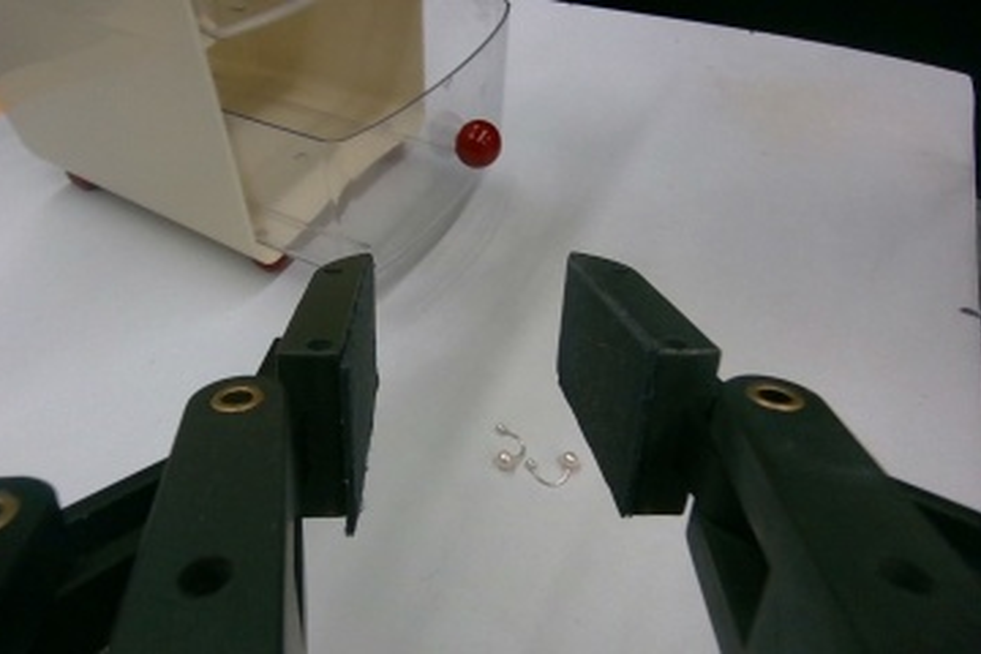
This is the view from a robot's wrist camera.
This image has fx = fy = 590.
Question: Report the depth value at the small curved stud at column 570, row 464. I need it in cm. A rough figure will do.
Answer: 19

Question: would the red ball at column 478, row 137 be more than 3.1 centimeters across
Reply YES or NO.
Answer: NO

